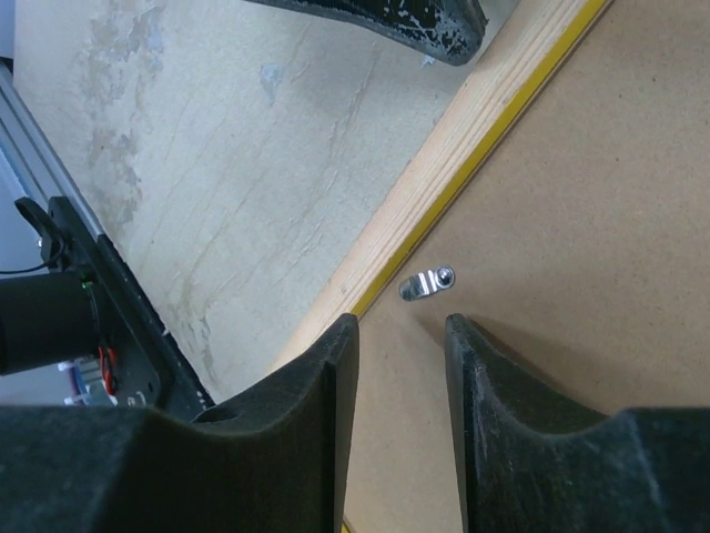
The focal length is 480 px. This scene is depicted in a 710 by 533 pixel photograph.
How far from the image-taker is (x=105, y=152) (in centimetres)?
35.3

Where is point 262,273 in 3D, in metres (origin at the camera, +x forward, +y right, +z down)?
(0.239, -0.044, 0.004)

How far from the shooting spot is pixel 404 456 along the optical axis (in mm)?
175

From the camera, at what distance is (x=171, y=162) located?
0.289 m

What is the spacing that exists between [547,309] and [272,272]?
5.51 inches

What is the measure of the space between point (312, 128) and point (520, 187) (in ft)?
0.331

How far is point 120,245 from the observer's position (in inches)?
14.06

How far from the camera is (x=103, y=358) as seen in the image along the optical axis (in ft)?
1.195

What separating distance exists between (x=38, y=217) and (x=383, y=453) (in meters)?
0.334

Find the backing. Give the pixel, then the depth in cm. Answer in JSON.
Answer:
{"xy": [682, 222], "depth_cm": 10.3}

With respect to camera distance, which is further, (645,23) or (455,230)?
(455,230)

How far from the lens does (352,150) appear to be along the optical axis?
0.611 ft

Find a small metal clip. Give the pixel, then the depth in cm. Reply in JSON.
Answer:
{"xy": [427, 283], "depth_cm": 15.6}

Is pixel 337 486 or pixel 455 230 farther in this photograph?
pixel 455 230

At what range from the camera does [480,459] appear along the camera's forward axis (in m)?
0.075

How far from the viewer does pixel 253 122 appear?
0.750 feet

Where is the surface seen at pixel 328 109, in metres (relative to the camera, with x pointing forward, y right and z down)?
(0.193, -0.010, -0.062)

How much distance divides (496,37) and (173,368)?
27.4cm

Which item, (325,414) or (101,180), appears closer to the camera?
(325,414)
